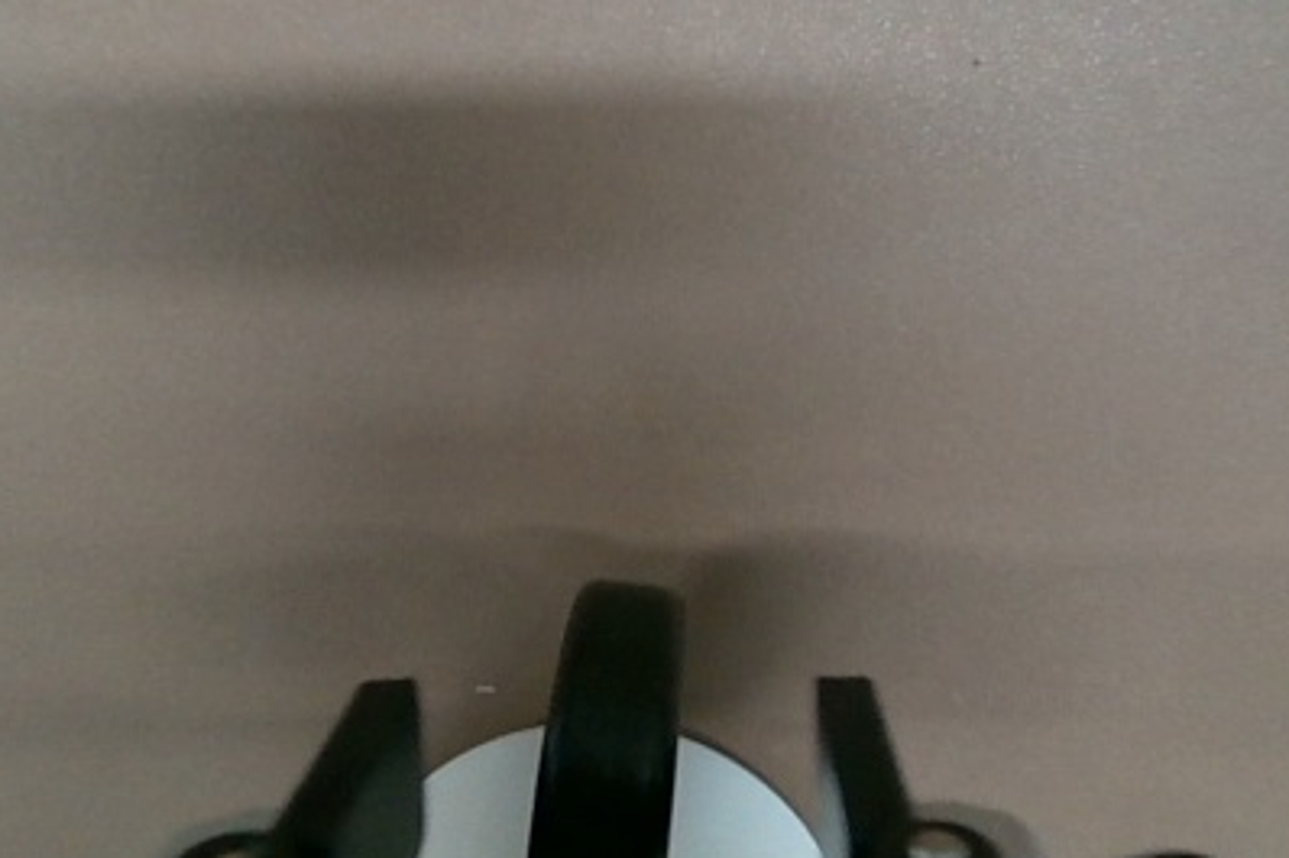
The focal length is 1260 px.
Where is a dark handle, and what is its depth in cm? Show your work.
Pixel: (604, 830)
Opposite edges: (537, 791), (672, 806)
Size in the image = √((672 - 537)² + (806 - 791)²) = 136 px
Actual size ≈ 1.7 cm
Distance = focal length · actual size / size in the image = 1260 · 1.7 / 136 = 15.8 cm
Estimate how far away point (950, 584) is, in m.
0.209
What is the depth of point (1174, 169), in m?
0.197
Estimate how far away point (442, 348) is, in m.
0.204
